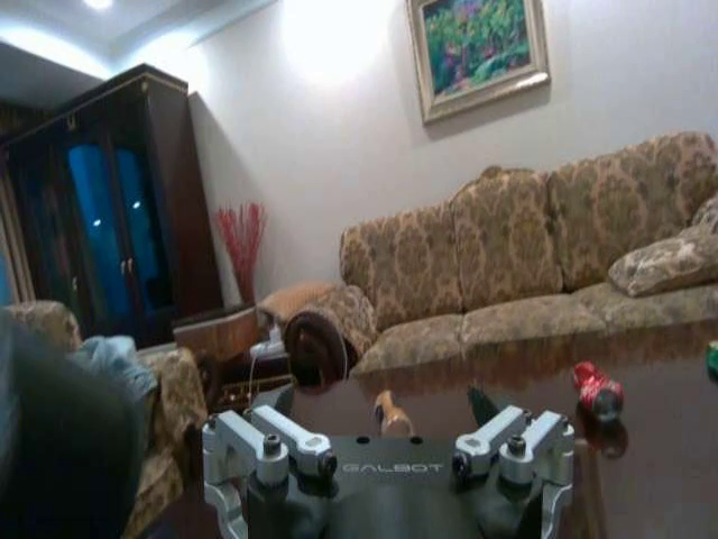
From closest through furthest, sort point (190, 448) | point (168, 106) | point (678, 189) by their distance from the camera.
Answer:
point (190, 448) < point (678, 189) < point (168, 106)

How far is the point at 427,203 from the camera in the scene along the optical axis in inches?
99.08

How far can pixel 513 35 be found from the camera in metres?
2.27

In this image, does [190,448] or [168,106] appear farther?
[168,106]

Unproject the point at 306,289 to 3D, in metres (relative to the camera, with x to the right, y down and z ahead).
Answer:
(-0.365, 0.062, 2.406)

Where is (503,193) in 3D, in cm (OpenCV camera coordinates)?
(81.7, -36.0, 211.3)

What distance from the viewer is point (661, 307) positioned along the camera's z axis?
4.558 feet

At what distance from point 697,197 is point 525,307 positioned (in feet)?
3.12

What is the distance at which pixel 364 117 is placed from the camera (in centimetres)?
258.9

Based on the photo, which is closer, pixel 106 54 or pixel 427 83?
pixel 427 83

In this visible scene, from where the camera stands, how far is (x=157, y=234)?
269.9 cm

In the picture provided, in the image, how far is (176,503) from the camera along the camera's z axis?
800mm

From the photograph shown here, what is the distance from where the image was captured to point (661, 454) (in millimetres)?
580

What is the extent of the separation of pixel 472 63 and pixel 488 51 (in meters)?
0.11

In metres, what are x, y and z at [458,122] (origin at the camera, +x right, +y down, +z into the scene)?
(0.638, -0.766, 2.424)

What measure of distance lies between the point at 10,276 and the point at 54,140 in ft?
3.05

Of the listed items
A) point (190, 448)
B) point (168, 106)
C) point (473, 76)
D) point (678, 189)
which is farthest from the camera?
point (168, 106)

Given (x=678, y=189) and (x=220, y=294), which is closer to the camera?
(x=678, y=189)

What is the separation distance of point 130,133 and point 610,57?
3.23 meters

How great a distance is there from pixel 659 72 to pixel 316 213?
2.22 metres

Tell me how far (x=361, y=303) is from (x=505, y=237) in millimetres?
879

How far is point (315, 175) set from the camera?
2.73 metres

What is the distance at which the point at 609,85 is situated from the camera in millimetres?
2159
